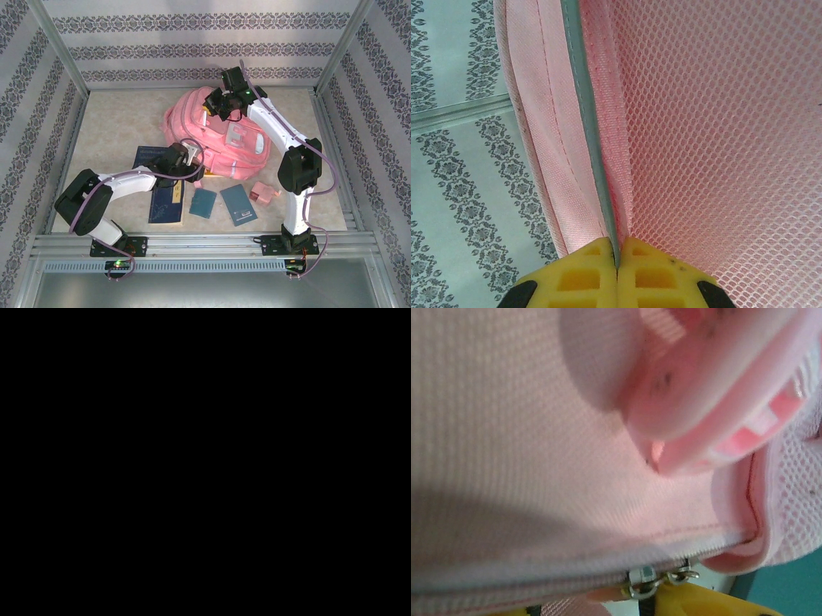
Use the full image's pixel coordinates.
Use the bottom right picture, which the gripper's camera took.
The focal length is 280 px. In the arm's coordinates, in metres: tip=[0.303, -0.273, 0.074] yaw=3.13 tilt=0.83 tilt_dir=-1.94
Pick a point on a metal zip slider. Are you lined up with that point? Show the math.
Metal zip slider: at (646, 579)
Spot straight below the gripper: (589, 585)
Gap right in the image ≈ 0.006 m
Gap up in the image ≈ 0.002 m
Image right, in the arm's axes = (cos(yaw), sin(yaw)) = (cos(3.13), sin(3.13)) = (-1.000, 0.012)
Image up, in the arm's axes = (-sin(yaw), cos(yaw)) = (-0.012, -1.000)
Move = gap right × image right + gap up × image up = 0.006 × (-1.000, 0.012) + 0.002 × (-0.012, -1.000) = (-0.006, -0.002) m
Target = tip + move = (0.303, -0.273) + (-0.006, -0.002) = (0.297, -0.275) m
Length of the move = √((-0.006)² + (-0.002)²) = 0.006 m
Lined up (within 0.02 m)? 0.006 < 0.02, so yes
